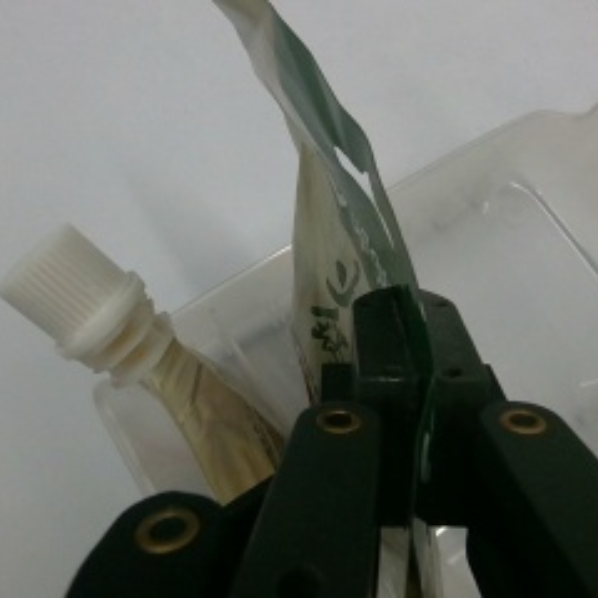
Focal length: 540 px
Prompt: In the real world, how long is the white screw cap?
Response: 2.6 cm

Prompt: I'm about to grab the white screw cap. How wide is it?
Response: 1.5 cm

Prompt: Estimate the camera's range to the white screw cap.
Response: 8.4 cm

